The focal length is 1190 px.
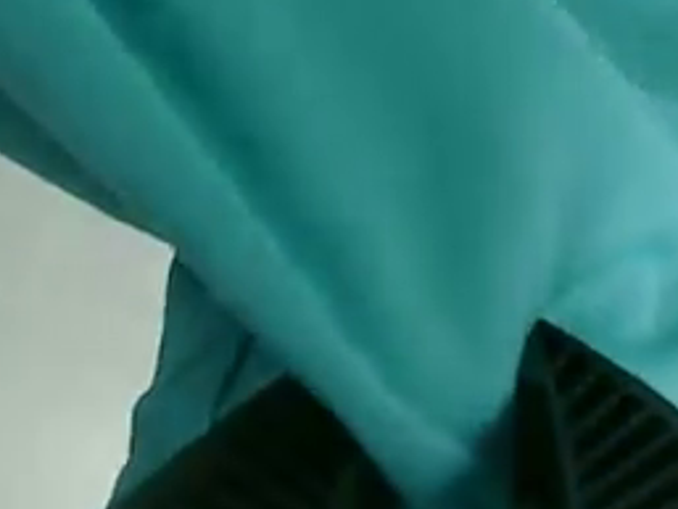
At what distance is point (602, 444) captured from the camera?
111 millimetres

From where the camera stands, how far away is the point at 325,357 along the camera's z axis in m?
0.12

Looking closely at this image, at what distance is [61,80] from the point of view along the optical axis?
123 mm

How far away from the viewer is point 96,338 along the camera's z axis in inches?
10.15

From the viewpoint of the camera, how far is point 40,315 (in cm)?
25.7

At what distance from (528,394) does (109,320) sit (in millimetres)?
147

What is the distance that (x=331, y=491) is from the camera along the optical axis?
10.7 centimetres

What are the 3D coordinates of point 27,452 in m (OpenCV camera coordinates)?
(-0.063, 0.040, 0.264)

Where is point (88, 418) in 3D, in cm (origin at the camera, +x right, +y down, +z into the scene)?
(-5.1, 3.4, 26.2)

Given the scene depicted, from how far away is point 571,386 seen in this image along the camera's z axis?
0.12 meters

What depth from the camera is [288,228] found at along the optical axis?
0.420ft

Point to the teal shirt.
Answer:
[273,51]
